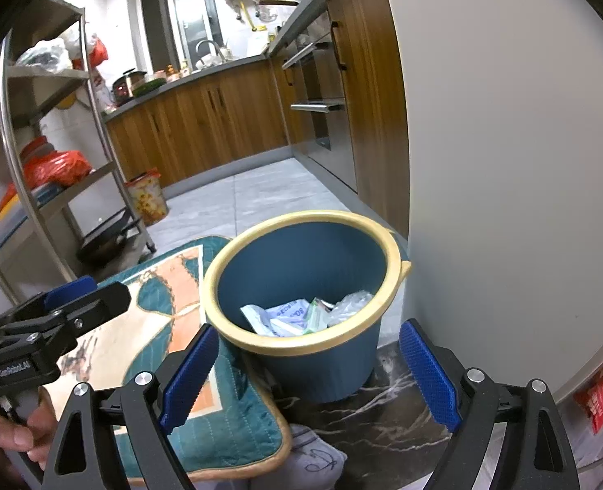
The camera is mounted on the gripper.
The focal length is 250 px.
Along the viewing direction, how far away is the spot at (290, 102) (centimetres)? about 125.5 cm
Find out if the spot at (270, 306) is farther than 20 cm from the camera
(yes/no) yes
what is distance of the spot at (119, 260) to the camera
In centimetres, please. about 79.7 cm
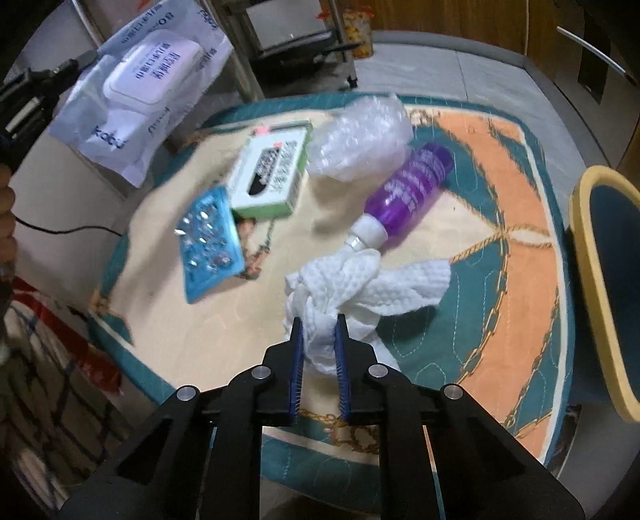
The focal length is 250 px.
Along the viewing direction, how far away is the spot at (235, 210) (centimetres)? about 20.3 cm
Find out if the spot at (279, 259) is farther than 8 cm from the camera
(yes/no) yes
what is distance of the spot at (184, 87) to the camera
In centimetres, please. about 14.4 cm
